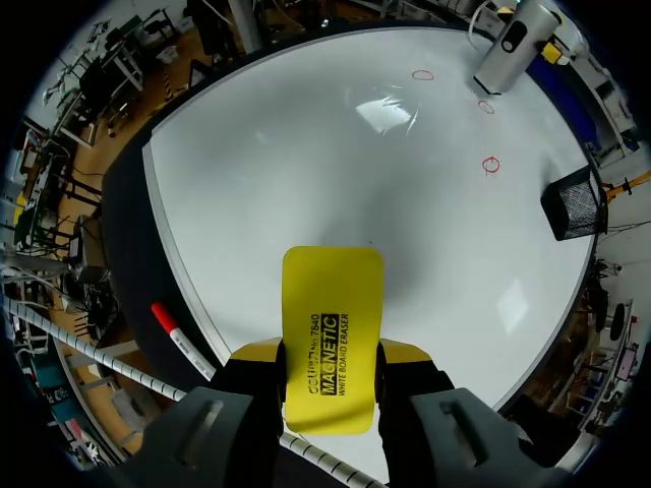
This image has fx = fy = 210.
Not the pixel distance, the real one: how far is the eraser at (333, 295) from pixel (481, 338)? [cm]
It comes to 18.6 cm.
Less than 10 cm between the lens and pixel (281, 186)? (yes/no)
no
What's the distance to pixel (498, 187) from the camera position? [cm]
About 18.7 cm.
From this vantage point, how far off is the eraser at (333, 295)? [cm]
I'd say 9.4 cm.
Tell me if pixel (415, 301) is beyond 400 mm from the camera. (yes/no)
no
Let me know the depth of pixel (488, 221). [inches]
The depth is 7.2 in.
